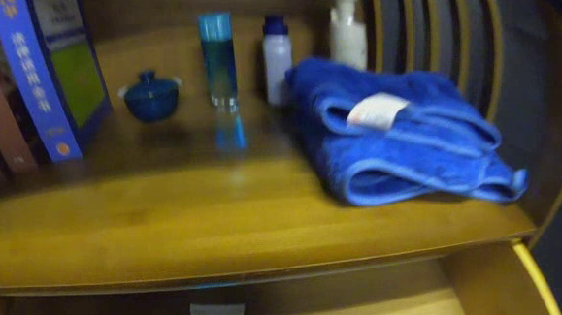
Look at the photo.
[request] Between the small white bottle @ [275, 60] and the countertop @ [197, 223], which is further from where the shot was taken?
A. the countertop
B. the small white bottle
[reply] B
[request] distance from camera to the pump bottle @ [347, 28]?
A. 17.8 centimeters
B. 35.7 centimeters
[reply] B
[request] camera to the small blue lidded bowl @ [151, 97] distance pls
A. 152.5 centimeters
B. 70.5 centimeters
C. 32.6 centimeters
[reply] C
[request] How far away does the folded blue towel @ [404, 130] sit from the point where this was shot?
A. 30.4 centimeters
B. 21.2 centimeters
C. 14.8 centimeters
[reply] B
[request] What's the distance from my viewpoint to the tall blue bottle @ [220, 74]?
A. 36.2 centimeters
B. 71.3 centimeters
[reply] A
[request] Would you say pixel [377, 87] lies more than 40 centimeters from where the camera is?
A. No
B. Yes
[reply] A
